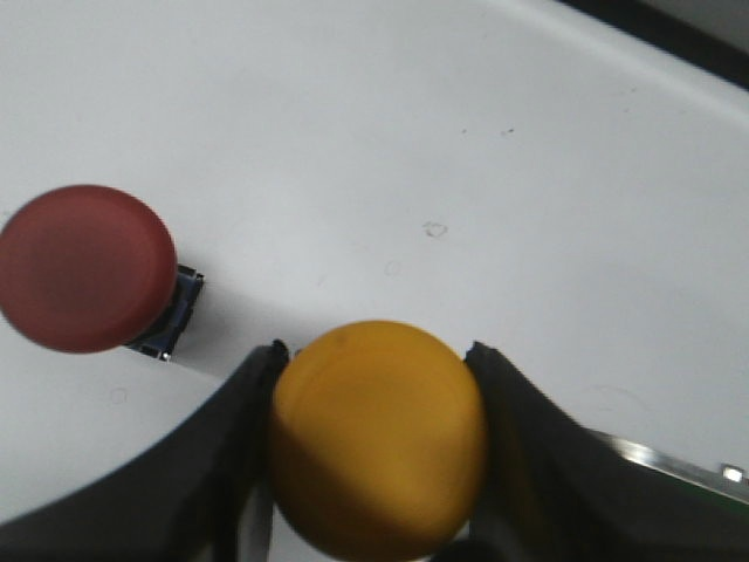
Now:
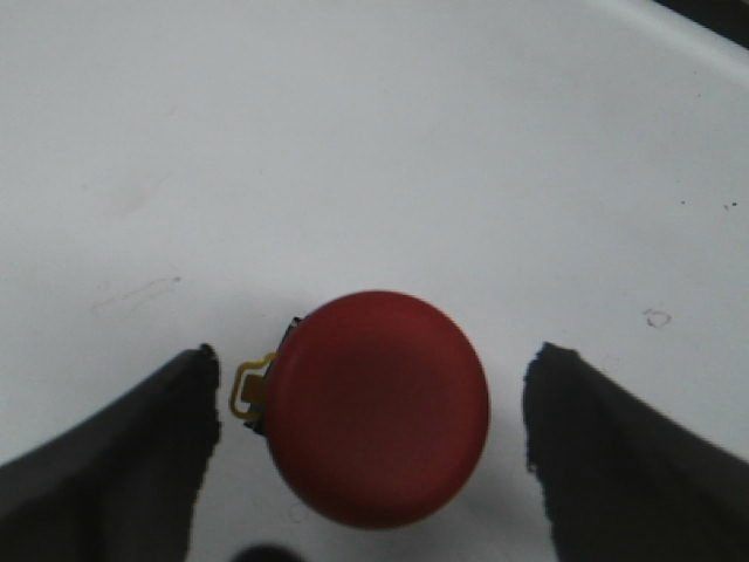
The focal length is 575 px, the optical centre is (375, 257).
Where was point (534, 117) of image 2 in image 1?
[329, 63]
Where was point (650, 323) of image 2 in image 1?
[428, 234]
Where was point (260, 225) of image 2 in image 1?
[76, 166]
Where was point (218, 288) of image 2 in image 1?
hidden
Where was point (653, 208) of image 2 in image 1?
[435, 138]
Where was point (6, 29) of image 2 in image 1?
out of view
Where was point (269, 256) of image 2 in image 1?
hidden
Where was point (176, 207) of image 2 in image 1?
out of view
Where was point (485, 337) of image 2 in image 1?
[282, 252]
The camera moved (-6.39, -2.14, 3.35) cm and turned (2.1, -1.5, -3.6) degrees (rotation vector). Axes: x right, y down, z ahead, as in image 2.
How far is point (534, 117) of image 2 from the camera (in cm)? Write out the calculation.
Same point in image 1: (329, 63)
Lens distortion: small
Without the rotation = (329, 63) rotated by (-2.1, 1.5, 3.6) degrees = (356, 84)
Shift in x = 356 - 534 = -178 px
Pixels from centre = 356 - 375 = -19 px
Depth = (focal length * move right - pixels from centre * move ahead) / shift = (575 * (-6.39) - (-19) * 3.35) / (-178) = (-3674.25 - (-63.65)) / (-178) = -3610.6 / (-178) = 20.3 cm
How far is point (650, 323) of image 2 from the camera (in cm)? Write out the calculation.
Same point in image 1: (428, 234)
Lens distortion: small
Without the rotation = (428, 234) rotated by (-2.1, 1.5, 3.6) degrees = (444, 259)
Shift in x = 444 - 650 = -206 px
Pixels from centre = 444 - 375 = 69 px
Depth = (focal length * move right - pixels from centre * move ahead) / shift = (575 * (-6.39) - 69 * 3.35) / (-206) = (-3674.25 - 231.15) / (-206) = -3905.4 / (-206) = 19.0 cm
